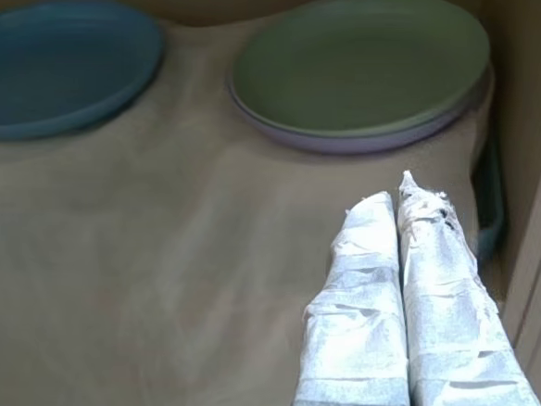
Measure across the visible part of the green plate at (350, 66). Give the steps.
Real size: about 19.7 cm
Edges: (231, 81), (488, 49)
Apparent size = sqrt((488 - 231)^2 + (81 - 49)^2) = 259 px
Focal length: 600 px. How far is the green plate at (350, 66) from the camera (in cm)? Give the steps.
Depth = focal length * real size / apparent size = 600 * 19.7 / 259 = 45.6 cm
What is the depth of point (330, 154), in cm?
41.0
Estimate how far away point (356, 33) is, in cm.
52.1
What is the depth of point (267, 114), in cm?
43.5
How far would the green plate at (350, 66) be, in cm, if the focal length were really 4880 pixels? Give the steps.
Depth = focal length * real size / apparent size = 4880 * 19.7 / 259 = 371.2 cm
